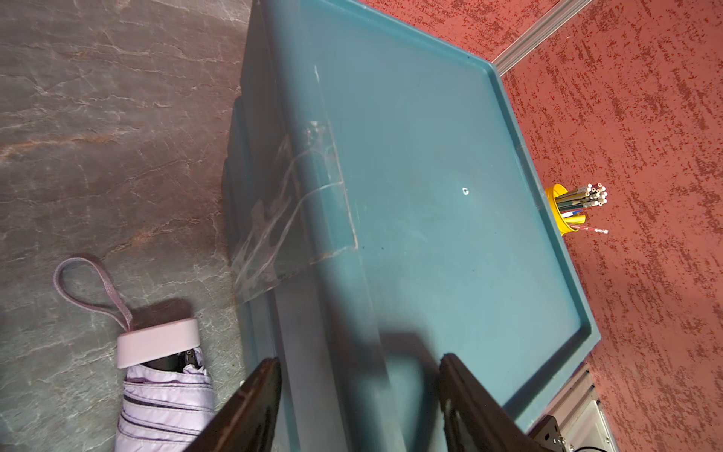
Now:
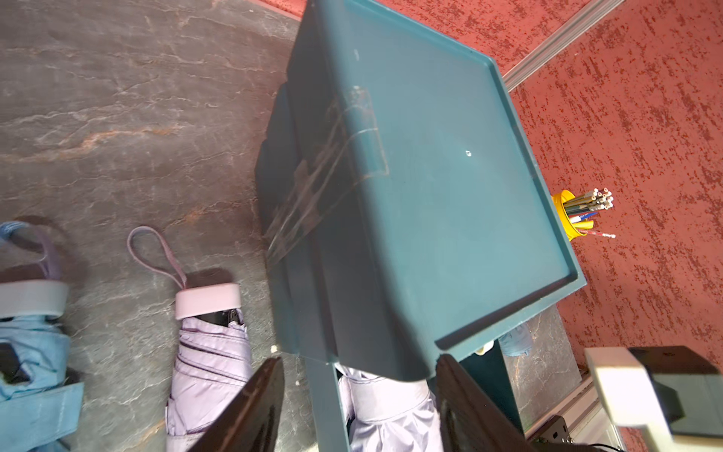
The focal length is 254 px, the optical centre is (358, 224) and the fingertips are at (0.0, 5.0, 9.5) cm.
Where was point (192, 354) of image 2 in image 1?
[138, 411]
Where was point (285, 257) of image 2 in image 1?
[248, 301]
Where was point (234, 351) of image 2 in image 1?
[191, 401]
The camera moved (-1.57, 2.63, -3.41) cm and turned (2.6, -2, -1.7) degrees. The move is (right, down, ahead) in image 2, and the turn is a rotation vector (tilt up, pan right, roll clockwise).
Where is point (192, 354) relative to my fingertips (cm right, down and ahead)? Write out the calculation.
Same point in image 1: (138, 411)
Lens distortion: small
With the camera's turn undone = (138, 411) rotated by (-2.6, 2, 1.7) degrees = (140, 417)
Parallax in y = 417 - 354 = 63 px
Pixels from centre = 417 - 224 = 193 px
Depth = (focal length * move down - pixels from centre * move ahead) / parallax = (254 * 2.63 - 193 * (-3.41)) / 63 = (668.02 - (-658.13)) / 63 = 1326.15 / 63 = 21.1 cm
Right of the camera ≈ -13.8 cm
Down from the camera ≈ 10.2 cm
Offset = (right, down, depth) - fingertips = (-13.8, 10.2, 21.1) - (0.0, 5.0, 9.5) = (-13.8, 5.2, 11.6) cm
Between the fingers? no
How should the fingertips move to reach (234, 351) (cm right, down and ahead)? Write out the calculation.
Same point in image 1: (191, 401)
Lens distortion: small
With the camera's turn undone = (191, 401) rotated by (-2.6, 2, 1.7) degrees = (193, 409)
Parallax in y = 409 - 351 = 58 px
Pixels from centre = 409 - 224 = 185 px
Depth = (focal length * move down - pixels from centre * move ahead) / parallax = (254 * 2.63 - 185 * (-3.41)) / 58 = (668.02 - (-630.85)) / 58 = 1298.87 / 58 = 22.4 cm
Right of the camera ≈ -10.9 cm
Down from the camera ≈ 10.5 cm
Offset = (right, down, depth) - fingertips = (-10.9, 10.5, 22.4) - (0.0, 5.0, 9.5) = (-10.9, 5.5, 12.9) cm
Between the fingers? no
